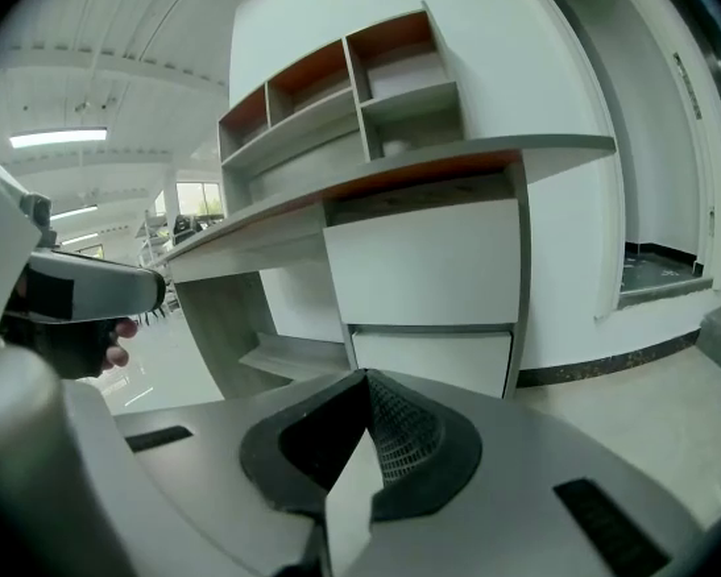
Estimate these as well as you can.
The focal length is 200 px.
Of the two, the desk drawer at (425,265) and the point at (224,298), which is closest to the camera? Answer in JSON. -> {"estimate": "desk drawer at (425,265)"}
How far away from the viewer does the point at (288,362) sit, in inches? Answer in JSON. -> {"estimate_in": 25.0}
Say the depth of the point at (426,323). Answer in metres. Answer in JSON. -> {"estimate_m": 0.209}
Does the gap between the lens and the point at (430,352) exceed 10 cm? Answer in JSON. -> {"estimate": true}
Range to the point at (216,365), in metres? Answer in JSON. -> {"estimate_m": 0.638}
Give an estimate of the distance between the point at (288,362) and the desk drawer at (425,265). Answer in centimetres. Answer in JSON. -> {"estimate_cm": 60.7}
